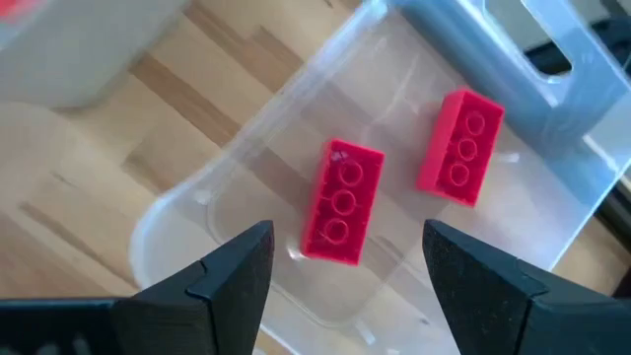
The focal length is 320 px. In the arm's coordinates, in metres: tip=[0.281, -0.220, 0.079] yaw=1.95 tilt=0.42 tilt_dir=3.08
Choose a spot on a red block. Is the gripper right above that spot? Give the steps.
Red block: pixel (333, 237)
Spot straight below the gripper: (318, 214)
Offset right in the picture ≈ 0.008 m
Offset up in the picture ≈ -0.012 m
Picture right, in the arm's axes = (cos(yaw), sin(yaw)) = (cos(1.95), sin(1.95)) = (-0.370, 0.929)
Picture up, in the arm's axes = (-sin(yaw), cos(yaw)) = (-0.929, -0.370)
Move = offset right × picture right + offset up × picture up = 0.008 × (-0.370, 0.929) + (-0.012) × (-0.929, -0.370) = (0.008, 0.012) m
Target = tip + move = (0.281, -0.220) + (0.008, 0.012) = (0.289, -0.208) m
Distance to move = √(0.008² + 0.012²) = 0.014 m
Lined up (within 0.02 m)? 0.014 < 0.02, so yes
